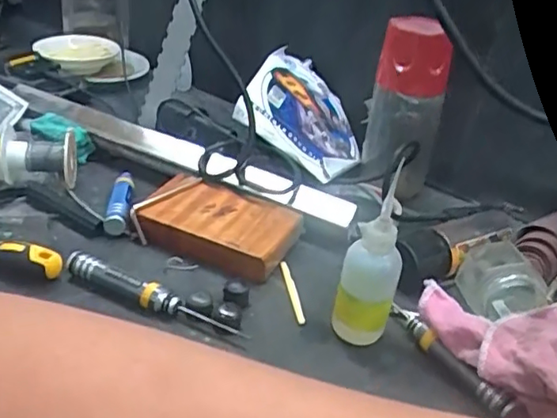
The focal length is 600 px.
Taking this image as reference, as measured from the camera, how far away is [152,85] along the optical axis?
0.681 m

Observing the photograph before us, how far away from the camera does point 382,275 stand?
38.3 centimetres

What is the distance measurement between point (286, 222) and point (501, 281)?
166 mm

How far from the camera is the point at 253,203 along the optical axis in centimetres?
50.2

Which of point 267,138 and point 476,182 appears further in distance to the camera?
point 476,182

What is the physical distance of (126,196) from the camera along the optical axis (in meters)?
0.510

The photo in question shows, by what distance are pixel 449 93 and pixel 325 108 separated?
137 millimetres

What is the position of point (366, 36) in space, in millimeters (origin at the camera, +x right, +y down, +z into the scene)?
(95, -186, 644)

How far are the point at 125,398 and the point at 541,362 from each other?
0.880ft

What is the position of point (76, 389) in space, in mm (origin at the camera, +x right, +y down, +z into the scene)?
(-56, 50, 165)

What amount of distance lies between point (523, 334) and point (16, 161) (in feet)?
1.412

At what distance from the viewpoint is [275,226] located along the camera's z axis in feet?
1.558

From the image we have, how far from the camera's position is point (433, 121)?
0.557 meters

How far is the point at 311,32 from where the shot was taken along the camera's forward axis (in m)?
0.674

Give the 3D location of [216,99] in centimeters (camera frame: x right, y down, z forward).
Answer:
(-8.3, -14.6, 79.7)

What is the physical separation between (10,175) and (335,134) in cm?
31.4

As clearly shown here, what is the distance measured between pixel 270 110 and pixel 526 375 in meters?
0.322

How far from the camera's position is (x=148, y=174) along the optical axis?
1.865 feet

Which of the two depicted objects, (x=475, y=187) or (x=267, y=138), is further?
(x=475, y=187)

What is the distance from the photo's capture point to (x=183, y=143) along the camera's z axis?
57.1 cm

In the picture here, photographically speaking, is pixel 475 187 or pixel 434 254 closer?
pixel 434 254

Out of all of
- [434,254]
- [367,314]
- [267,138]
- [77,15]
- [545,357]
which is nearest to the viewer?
[545,357]

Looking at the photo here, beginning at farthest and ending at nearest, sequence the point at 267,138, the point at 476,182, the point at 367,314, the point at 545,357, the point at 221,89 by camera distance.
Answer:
the point at 221,89 > the point at 476,182 > the point at 267,138 > the point at 367,314 > the point at 545,357
